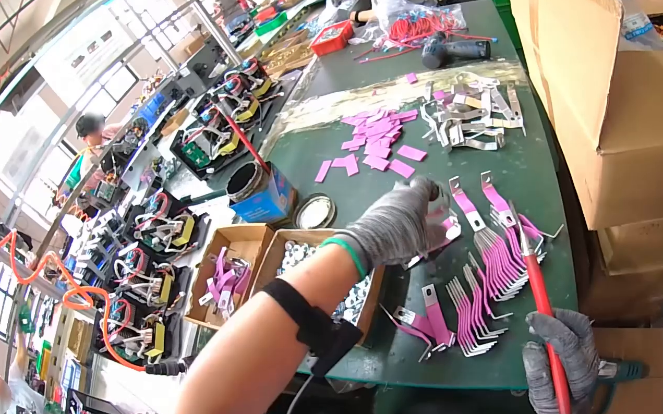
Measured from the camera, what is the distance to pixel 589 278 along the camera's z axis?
479 mm

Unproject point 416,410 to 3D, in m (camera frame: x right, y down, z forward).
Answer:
(0.271, 0.711, 0.927)

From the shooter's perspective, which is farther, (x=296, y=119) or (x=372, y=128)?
(x=296, y=119)

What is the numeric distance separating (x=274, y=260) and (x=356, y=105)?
0.453 meters

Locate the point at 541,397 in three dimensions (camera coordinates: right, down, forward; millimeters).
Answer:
(198, 184, 219)

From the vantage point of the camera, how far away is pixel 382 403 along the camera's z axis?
97.6 cm

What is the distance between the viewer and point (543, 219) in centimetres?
38.8

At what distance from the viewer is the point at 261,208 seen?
2.055 ft

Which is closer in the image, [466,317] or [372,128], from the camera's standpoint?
[466,317]

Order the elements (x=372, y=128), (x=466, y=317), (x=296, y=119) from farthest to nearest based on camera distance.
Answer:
(x=296, y=119) → (x=372, y=128) → (x=466, y=317)

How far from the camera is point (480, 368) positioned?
32.6 cm

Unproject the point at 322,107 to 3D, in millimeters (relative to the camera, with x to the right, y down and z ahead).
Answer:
(-33, -278, 873)

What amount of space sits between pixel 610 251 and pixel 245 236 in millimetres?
716

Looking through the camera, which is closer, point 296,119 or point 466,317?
point 466,317

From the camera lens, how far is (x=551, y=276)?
0.337 meters

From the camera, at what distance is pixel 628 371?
0.483 meters

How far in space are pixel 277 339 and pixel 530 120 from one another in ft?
1.846

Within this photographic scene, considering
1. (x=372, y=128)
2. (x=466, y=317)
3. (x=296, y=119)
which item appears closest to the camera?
(x=466, y=317)

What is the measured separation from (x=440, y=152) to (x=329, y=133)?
11.98 inches

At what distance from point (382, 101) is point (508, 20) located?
54.7cm

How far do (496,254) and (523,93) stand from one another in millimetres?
390

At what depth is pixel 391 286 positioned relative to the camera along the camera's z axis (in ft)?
1.490

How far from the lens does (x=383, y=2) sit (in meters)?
1.236
